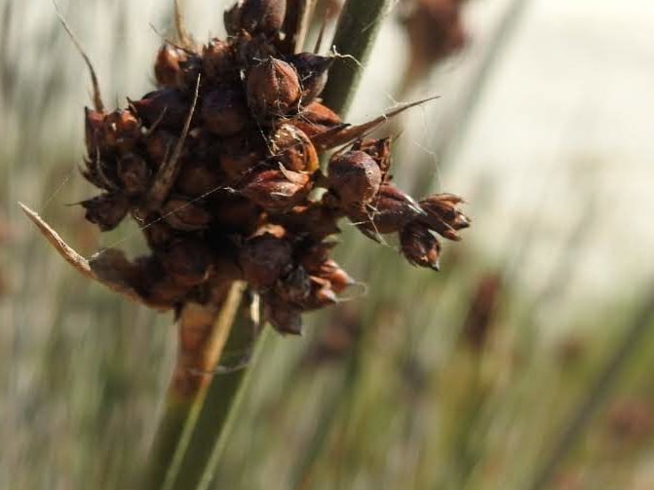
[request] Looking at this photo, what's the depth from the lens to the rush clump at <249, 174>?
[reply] 12.2 centimeters.
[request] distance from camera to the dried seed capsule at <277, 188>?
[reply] 12.1 centimeters.
